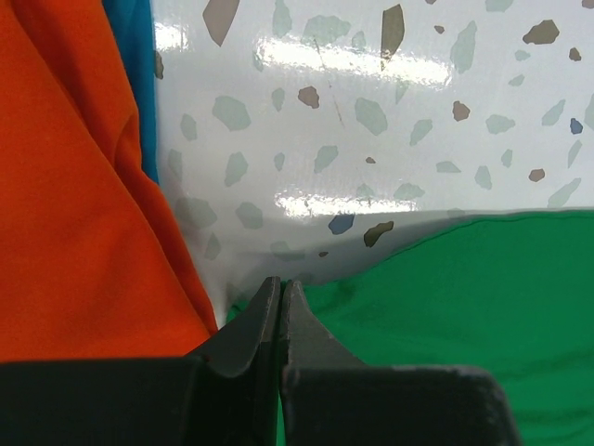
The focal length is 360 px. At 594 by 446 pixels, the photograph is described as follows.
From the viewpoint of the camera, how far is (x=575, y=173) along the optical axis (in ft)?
0.689

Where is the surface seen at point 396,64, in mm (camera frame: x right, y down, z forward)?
(44, -75, 167)

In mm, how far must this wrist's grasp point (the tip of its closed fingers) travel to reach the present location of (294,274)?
51

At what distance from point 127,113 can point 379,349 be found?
0.607 ft

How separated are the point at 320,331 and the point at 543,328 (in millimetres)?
223

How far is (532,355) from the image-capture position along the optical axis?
0.820 feet

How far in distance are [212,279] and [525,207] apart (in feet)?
0.608

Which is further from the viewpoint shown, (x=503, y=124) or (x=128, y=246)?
(x=503, y=124)

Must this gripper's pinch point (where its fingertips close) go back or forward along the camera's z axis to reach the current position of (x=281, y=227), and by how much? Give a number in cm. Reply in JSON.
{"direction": "forward", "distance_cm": 3.9}

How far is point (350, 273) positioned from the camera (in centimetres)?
20.6

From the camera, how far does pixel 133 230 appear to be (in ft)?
0.442

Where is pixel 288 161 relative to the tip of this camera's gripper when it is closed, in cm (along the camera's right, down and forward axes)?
(0.1, -5.6, 2.7)

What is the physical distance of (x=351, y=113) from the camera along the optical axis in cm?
17.2

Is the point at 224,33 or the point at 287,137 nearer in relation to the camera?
the point at 224,33

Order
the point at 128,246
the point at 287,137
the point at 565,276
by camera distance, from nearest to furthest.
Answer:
the point at 128,246 < the point at 287,137 < the point at 565,276

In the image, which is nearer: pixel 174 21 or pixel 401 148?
pixel 174 21

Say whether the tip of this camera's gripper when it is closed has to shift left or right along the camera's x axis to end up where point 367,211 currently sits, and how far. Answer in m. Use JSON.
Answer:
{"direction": "right", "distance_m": 0.042}

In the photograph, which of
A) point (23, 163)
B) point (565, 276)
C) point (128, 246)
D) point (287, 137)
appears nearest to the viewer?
point (23, 163)

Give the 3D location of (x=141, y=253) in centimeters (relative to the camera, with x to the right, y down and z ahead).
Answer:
(-6.2, 1.0, 13.8)

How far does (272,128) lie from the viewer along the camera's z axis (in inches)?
6.60

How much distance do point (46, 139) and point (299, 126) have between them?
9.9 centimetres

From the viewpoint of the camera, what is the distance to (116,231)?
133mm

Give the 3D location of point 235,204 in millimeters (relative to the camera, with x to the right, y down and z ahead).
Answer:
(-33, -10, 178)

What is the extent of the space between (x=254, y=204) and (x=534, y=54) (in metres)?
0.158

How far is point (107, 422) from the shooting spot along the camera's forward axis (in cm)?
3.0

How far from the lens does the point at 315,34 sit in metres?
0.156
